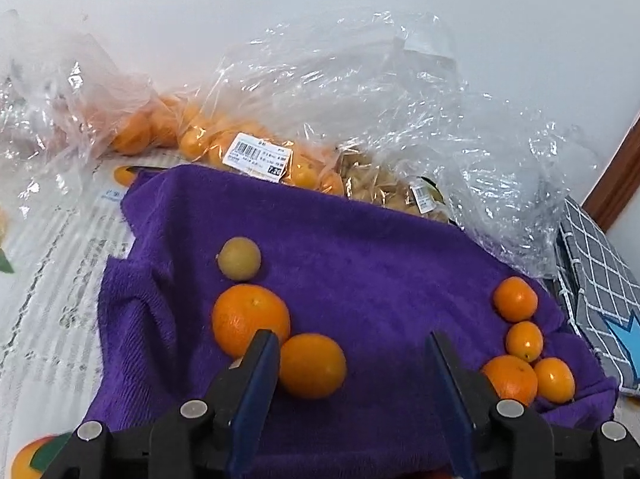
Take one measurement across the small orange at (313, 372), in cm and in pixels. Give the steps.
Physical size ≈ 3.2 cm
Edge pixels: (313, 333), (313, 399)
Size in the image = 399 - 333 = 66 px
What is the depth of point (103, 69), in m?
0.226
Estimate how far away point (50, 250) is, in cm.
16.9
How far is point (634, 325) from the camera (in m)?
0.384
